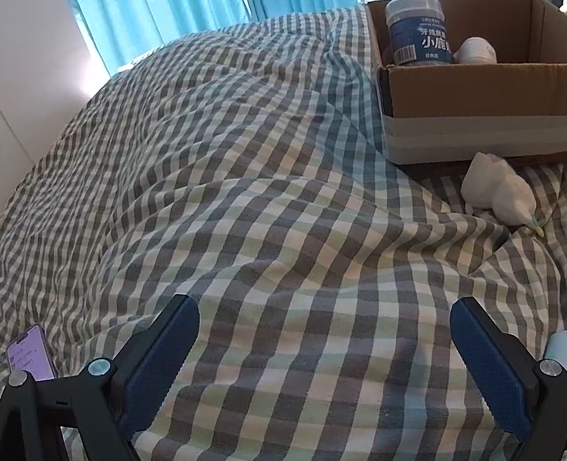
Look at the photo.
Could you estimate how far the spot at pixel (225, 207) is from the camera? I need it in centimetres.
18.2
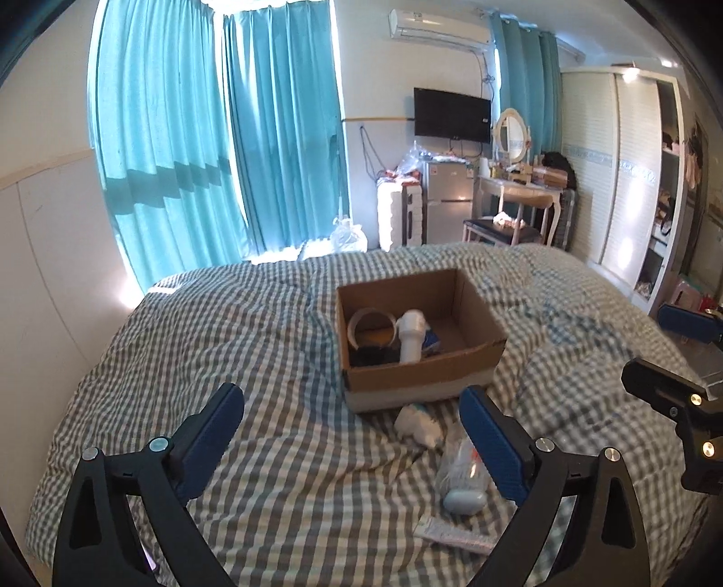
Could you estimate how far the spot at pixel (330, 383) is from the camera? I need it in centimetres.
42.5
